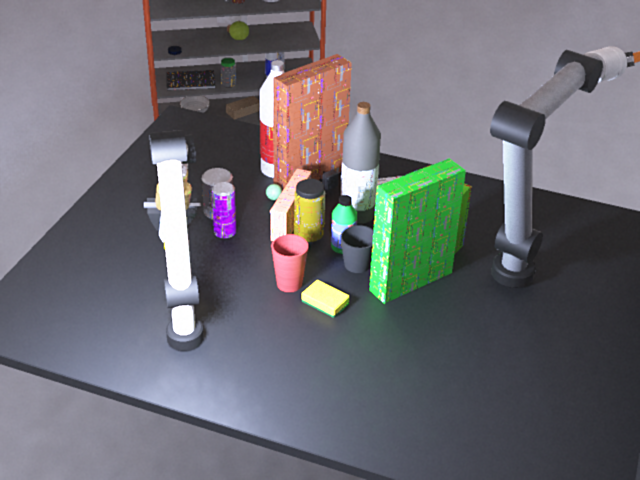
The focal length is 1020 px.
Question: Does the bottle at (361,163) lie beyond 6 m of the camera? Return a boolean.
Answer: false

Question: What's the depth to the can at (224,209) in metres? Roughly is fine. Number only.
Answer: 2.4

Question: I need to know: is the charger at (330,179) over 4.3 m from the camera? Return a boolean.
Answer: false

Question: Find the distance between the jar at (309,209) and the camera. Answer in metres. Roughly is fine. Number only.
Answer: 2.4

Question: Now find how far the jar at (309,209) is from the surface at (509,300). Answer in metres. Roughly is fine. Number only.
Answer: 0.5

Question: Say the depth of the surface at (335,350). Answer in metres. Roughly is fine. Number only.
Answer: 2.2

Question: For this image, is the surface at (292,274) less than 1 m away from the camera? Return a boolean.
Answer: false

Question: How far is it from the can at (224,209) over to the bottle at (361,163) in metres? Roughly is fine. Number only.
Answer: 0.3

